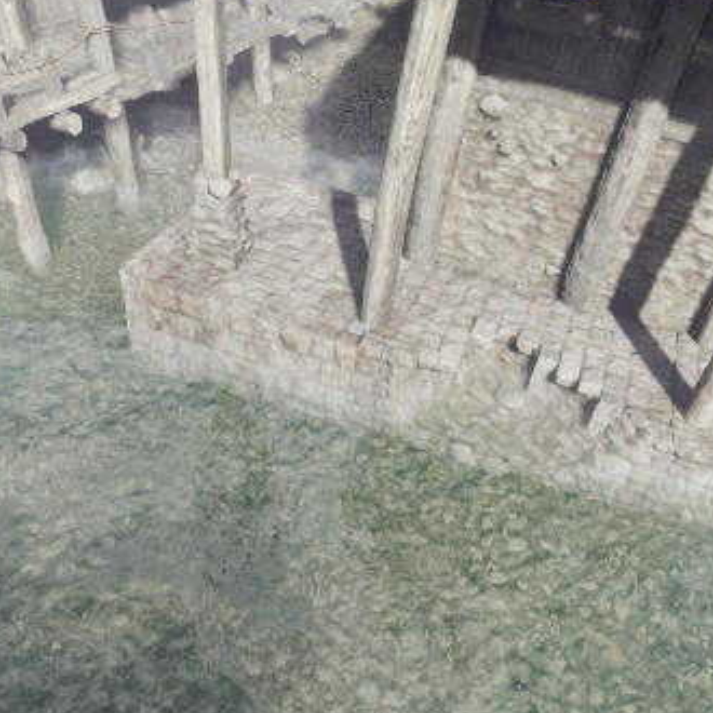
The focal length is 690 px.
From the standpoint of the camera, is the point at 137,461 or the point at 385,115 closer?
the point at 137,461

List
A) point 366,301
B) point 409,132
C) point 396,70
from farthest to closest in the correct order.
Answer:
point 396,70, point 366,301, point 409,132

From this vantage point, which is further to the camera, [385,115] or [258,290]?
[385,115]

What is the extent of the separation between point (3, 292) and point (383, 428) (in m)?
7.21

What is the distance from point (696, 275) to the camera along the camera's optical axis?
10430 millimetres

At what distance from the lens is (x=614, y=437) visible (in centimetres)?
921

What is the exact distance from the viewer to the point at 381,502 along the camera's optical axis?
933 cm

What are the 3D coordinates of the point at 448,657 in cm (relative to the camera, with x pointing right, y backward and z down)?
(107, -745, 350)

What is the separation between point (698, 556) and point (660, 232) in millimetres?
4662

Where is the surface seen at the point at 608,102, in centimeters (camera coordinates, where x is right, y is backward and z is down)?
(332, -967, -318)

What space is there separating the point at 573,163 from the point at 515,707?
738 cm

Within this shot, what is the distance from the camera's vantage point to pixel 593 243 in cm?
1041

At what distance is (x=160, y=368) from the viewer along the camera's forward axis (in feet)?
37.1

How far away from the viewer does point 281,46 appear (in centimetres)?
1966

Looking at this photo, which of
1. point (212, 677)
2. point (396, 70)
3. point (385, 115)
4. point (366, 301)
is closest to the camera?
point (212, 677)

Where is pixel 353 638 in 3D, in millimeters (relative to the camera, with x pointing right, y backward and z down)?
(-35, -7642, 3324)

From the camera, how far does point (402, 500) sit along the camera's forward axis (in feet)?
30.7

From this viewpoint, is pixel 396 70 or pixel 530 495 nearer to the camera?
pixel 530 495

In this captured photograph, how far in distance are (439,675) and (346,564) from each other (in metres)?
1.85

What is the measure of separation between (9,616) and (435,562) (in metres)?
5.07

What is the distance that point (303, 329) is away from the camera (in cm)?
993

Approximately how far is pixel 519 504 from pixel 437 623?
2307 millimetres

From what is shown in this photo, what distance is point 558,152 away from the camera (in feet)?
33.7
